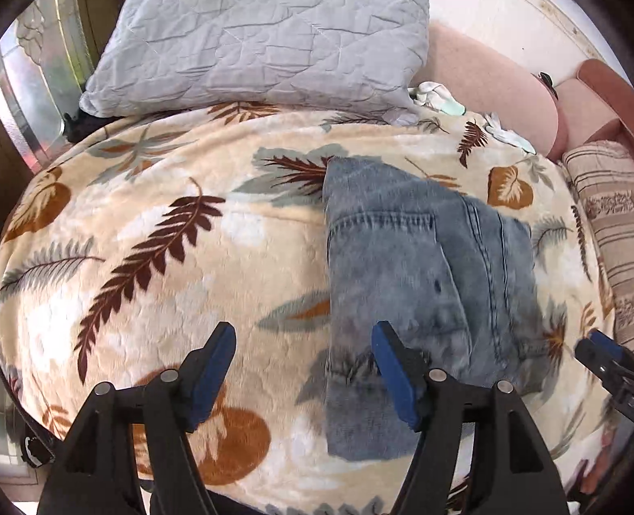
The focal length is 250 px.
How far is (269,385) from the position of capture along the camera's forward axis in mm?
165

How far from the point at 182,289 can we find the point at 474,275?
23.7cm

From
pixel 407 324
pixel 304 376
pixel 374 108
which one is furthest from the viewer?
pixel 374 108

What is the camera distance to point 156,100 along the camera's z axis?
0.287 metres

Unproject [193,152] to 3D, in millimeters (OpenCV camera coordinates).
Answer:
(-161, -139, 280)

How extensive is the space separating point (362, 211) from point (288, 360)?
124 millimetres

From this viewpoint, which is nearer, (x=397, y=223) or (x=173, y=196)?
(x=397, y=223)

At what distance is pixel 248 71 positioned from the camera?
279 millimetres

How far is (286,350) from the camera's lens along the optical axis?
181 mm

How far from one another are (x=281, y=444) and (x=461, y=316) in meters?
0.155

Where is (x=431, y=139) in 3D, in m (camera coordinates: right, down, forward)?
(0.191, -0.195, 0.351)

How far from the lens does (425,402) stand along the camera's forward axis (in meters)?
0.064

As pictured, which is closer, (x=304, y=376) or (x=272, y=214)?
(x=304, y=376)

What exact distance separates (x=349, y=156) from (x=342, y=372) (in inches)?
10.42

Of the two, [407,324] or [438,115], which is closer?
[407,324]

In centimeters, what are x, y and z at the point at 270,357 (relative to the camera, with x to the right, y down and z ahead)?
(-3.4, 7.6, 17.6)

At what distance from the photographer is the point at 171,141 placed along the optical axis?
0.956ft

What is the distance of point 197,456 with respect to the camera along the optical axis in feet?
0.420

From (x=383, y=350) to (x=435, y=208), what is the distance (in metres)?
0.138

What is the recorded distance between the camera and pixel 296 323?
193 mm

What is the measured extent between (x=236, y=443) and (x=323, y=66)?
0.439 metres

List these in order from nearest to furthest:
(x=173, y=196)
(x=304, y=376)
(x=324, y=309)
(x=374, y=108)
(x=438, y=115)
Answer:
(x=304, y=376), (x=324, y=309), (x=173, y=196), (x=374, y=108), (x=438, y=115)

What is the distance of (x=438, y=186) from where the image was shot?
198mm
